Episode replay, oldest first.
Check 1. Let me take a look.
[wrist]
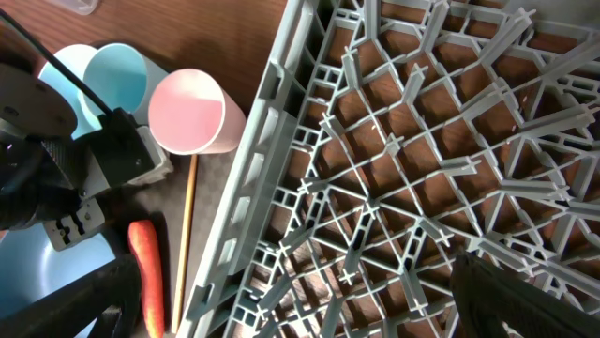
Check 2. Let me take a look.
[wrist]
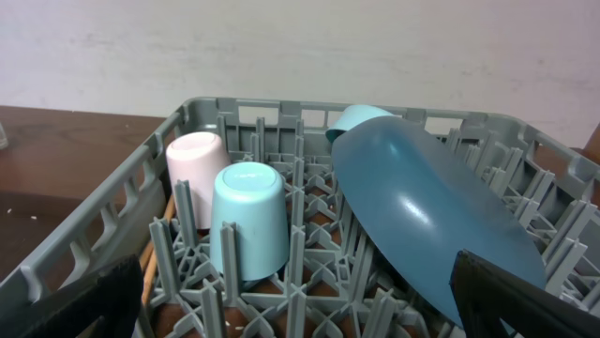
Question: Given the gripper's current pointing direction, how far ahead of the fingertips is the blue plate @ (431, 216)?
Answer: 0.082 metres

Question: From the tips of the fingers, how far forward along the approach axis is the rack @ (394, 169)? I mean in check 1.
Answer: 0.202 metres

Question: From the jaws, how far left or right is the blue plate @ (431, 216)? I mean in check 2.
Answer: 0.080 metres to the right

